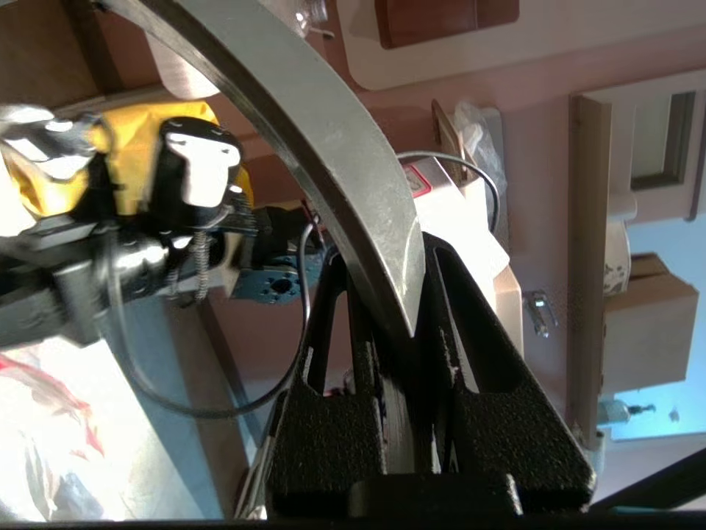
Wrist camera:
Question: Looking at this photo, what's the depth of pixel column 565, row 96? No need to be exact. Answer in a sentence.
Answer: The depth is 43 inches.

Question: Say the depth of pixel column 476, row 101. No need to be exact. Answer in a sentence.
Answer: It's roughly 43 inches from the lens.

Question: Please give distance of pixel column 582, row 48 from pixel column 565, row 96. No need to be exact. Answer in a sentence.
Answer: It's about 4 inches.

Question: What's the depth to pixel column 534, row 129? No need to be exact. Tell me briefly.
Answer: Around 44 inches.

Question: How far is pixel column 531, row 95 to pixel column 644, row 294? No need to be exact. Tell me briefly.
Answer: About 20 inches, straight-line.

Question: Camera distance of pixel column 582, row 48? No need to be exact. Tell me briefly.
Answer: 41 inches or so.

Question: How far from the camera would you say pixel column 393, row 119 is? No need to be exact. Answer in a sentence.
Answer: It's about 44 inches away.

